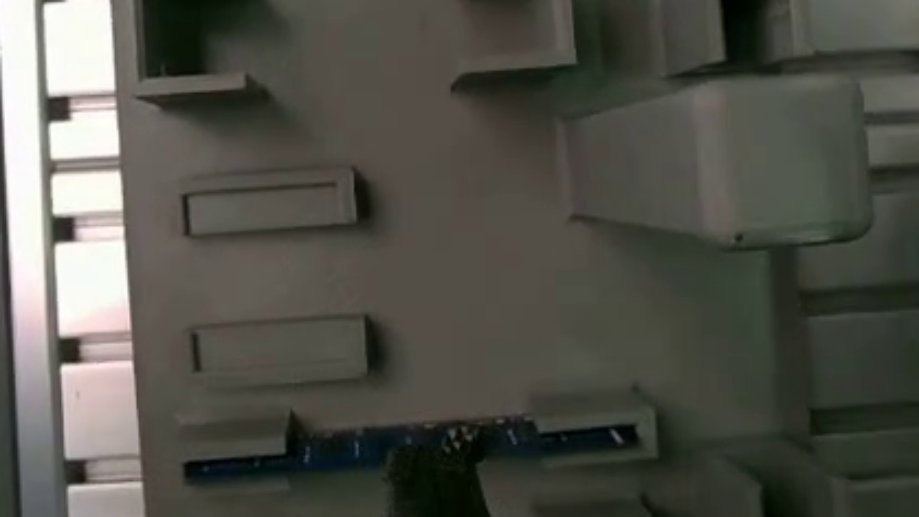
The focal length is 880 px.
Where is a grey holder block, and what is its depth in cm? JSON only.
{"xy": [755, 161], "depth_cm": 14.5}
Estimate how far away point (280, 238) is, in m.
0.280
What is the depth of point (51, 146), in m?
0.287
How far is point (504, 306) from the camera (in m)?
0.281
